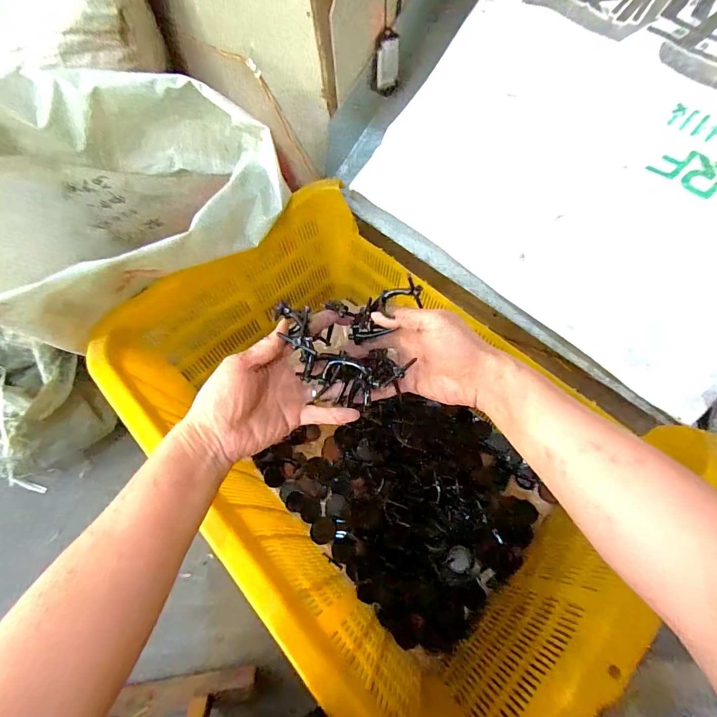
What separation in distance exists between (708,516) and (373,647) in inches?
14.61

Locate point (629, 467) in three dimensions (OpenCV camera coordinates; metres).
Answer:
(0.169, 0.068, 0.247)

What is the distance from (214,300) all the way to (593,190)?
52.9cm

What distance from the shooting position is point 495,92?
556 millimetres

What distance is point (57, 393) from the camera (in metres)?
0.587

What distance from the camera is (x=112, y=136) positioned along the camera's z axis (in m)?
0.509

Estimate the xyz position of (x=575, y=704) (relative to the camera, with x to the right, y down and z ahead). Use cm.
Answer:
(17.0, 27.1, 31.1)

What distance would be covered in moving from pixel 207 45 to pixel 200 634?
0.993 metres

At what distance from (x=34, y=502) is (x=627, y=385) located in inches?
35.92

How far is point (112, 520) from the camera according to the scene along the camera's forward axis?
270 mm

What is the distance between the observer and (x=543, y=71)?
1.747 ft

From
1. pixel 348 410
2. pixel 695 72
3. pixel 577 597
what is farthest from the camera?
pixel 695 72

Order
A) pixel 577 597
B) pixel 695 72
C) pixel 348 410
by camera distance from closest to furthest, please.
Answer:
pixel 348 410
pixel 577 597
pixel 695 72

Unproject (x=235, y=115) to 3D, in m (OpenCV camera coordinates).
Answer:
(-0.155, -0.305, 0.499)

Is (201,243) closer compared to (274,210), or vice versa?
(201,243)

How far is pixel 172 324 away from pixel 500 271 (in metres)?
0.455

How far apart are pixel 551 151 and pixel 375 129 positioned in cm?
26.5

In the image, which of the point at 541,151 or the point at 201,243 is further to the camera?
the point at 541,151

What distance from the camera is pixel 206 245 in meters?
0.463

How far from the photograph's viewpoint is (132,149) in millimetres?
536

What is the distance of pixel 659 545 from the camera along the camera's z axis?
0.226m

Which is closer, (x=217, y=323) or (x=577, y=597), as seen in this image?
(x=577, y=597)

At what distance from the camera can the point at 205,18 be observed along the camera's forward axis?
69.2 centimetres
